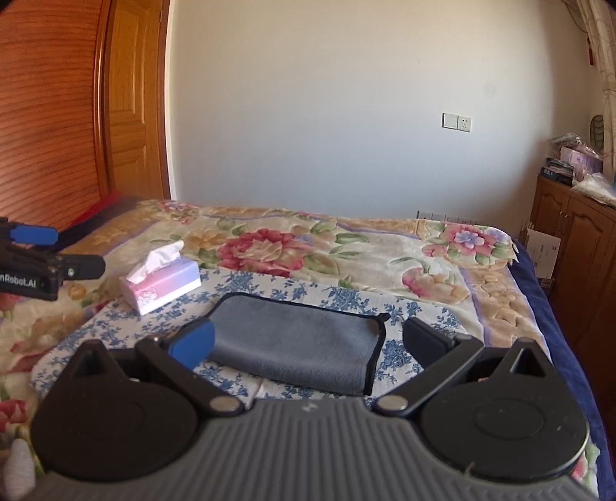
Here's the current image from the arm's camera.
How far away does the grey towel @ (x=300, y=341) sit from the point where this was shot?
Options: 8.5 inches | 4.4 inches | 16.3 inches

16.3 inches

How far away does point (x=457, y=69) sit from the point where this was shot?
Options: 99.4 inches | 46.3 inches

46.3 inches

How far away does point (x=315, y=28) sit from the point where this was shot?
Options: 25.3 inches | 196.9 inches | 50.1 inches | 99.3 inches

50.1 inches

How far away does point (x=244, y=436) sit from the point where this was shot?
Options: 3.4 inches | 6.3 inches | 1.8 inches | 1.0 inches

1.8 inches

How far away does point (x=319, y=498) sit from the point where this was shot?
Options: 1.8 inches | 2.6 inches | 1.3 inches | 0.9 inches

1.3 inches

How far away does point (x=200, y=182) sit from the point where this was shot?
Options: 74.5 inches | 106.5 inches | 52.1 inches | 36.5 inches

74.5 inches

